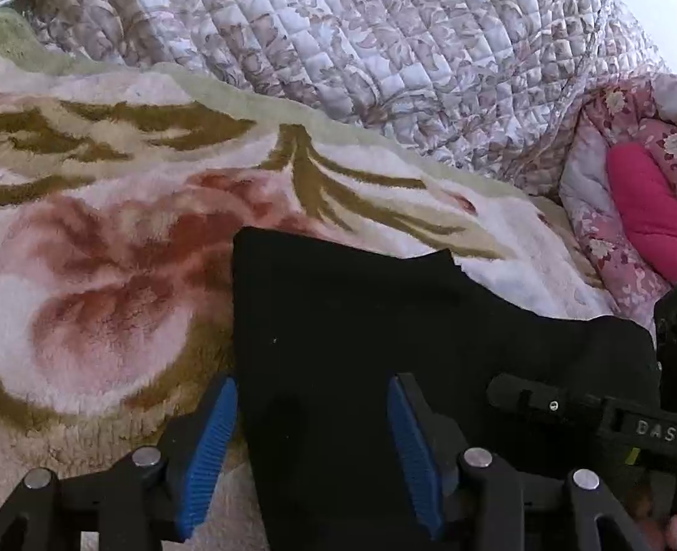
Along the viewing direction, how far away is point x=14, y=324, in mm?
124
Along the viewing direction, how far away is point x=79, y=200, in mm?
188
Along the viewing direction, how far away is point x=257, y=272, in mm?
172
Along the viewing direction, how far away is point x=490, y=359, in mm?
229
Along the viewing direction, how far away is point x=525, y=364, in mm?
242
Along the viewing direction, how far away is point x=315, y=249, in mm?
191
